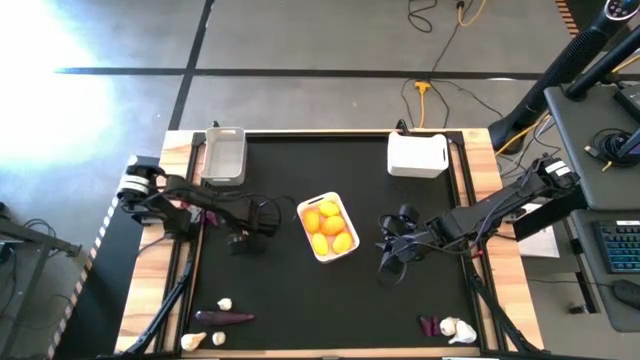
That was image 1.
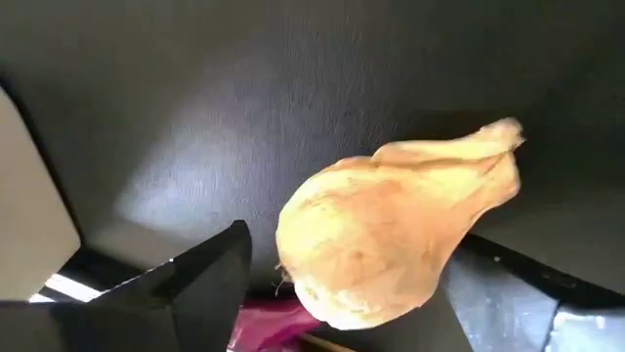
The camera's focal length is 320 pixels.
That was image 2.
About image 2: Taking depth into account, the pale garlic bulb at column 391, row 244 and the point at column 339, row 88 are 43 mm apart.
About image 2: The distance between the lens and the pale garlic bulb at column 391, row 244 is 78 mm.
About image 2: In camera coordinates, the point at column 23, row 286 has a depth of 155 mm.
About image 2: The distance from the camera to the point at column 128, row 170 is 136 mm.
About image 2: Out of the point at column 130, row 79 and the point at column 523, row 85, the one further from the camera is the point at column 130, row 79.
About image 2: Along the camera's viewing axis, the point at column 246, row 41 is 86 mm out.
